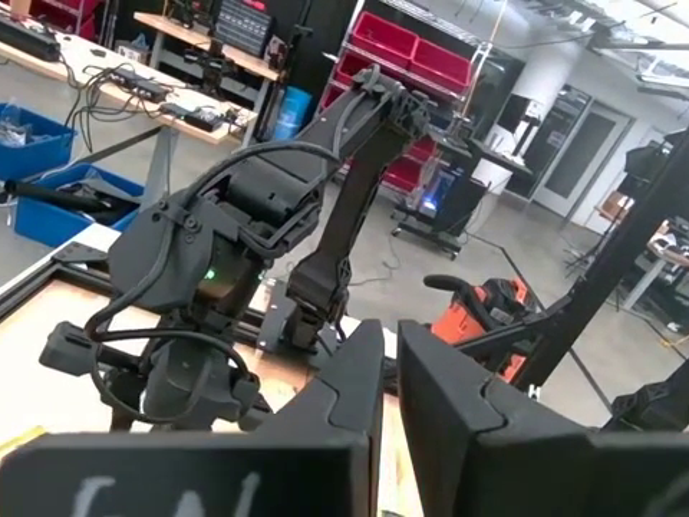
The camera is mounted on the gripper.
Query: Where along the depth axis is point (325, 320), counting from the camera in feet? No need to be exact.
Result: I'd estimate 2 feet.
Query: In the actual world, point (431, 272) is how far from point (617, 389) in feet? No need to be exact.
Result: About 5 feet.
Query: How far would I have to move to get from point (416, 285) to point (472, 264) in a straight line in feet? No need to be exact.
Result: Just about 3 feet.
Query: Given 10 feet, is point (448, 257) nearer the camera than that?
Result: nope
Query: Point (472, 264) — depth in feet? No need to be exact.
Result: 14 feet from the camera.
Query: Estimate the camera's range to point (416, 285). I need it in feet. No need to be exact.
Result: Depth: 11 feet.
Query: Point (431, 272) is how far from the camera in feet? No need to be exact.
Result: Maybe 12 feet.
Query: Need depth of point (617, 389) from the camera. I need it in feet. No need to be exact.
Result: I'd estimate 10 feet.
